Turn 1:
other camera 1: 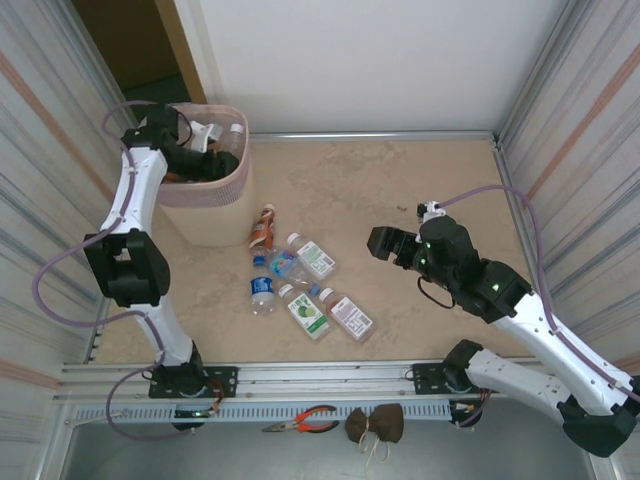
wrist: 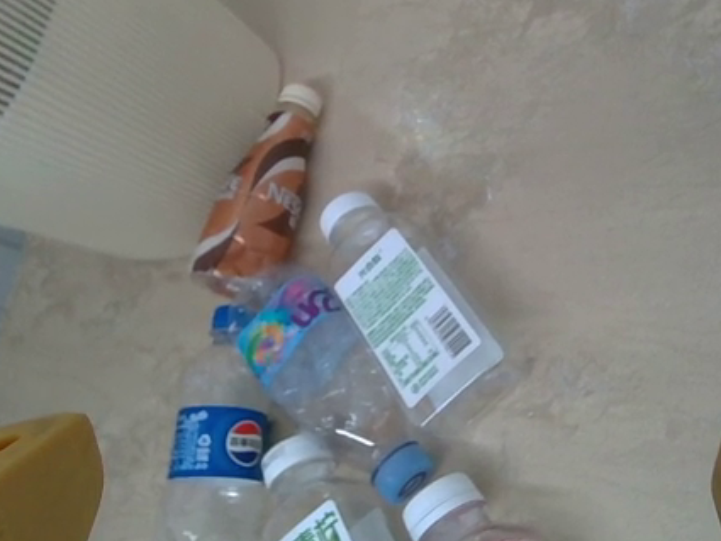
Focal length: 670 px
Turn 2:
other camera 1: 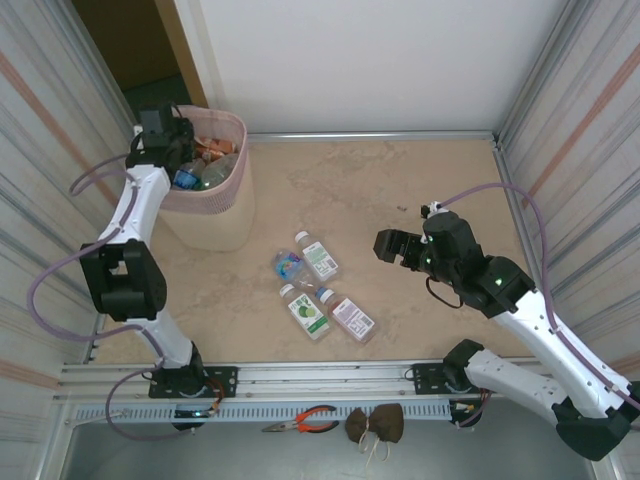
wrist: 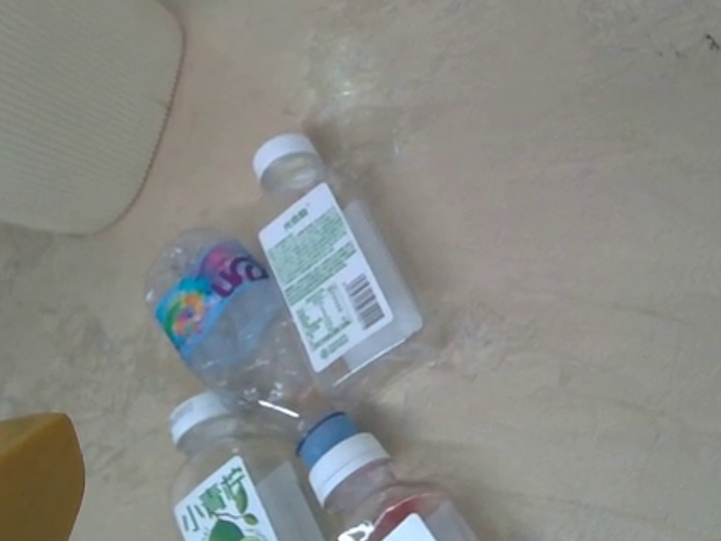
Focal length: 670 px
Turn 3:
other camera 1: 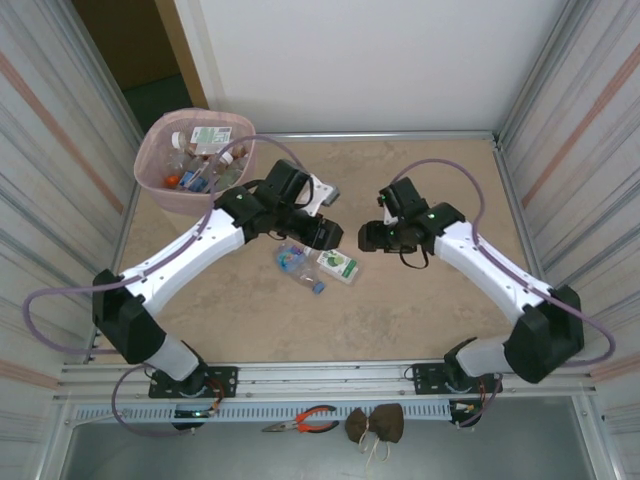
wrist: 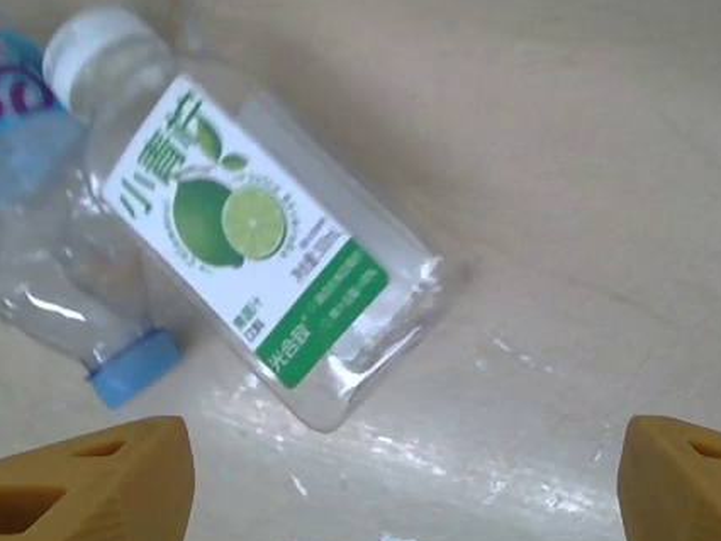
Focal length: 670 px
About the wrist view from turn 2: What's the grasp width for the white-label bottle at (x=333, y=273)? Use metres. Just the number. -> 0.062
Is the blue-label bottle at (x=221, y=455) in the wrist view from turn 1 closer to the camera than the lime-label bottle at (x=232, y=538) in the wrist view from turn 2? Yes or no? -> no
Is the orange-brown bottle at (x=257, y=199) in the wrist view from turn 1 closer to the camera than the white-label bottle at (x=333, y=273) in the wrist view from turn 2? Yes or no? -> no
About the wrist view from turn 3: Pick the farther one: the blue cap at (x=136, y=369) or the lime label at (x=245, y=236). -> blue cap
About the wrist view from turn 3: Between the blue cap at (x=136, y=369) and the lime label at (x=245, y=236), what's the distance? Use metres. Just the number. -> 0.077
